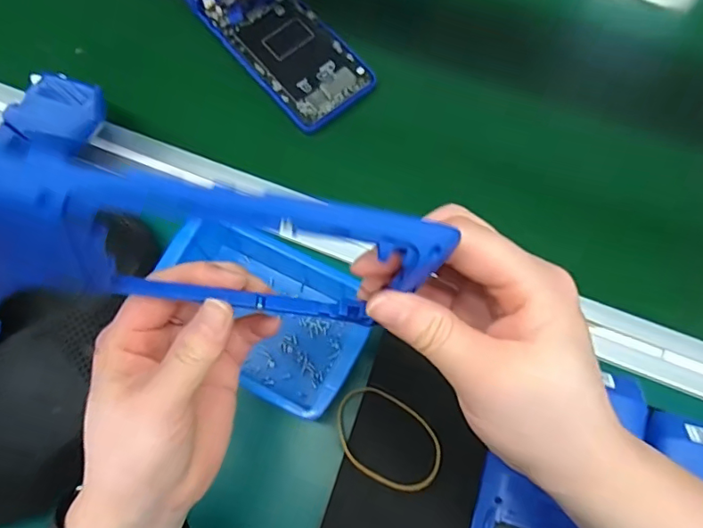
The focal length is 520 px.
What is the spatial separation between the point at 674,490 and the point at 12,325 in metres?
0.392

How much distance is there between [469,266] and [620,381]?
0.194m

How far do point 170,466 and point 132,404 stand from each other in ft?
0.108

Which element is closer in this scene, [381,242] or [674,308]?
[381,242]

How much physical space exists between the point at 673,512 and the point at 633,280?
0.894 feet

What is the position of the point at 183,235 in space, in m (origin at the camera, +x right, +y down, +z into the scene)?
(-0.119, -0.018, 0.368)

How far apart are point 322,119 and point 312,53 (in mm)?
65

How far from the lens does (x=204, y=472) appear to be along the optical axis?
0.244 m

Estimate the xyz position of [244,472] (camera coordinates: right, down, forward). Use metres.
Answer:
(-0.092, 0.180, 0.430)

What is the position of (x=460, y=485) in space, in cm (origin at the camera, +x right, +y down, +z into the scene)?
(7.2, 15.0, 33.9)

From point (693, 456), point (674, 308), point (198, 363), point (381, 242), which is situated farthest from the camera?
point (674, 308)

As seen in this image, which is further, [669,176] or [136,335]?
[669,176]

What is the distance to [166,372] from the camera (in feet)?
0.706

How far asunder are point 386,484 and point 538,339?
0.667 feet

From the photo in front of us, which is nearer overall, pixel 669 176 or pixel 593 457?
pixel 593 457

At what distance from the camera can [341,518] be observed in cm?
34.1

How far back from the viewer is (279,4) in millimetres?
499

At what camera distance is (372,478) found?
1.139ft

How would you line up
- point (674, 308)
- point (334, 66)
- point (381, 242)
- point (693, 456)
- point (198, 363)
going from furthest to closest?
point (334, 66)
point (674, 308)
point (693, 456)
point (198, 363)
point (381, 242)

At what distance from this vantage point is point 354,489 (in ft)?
1.137

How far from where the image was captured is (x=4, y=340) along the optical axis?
1.118ft

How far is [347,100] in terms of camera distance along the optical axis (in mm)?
461

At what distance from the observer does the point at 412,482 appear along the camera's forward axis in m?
0.345
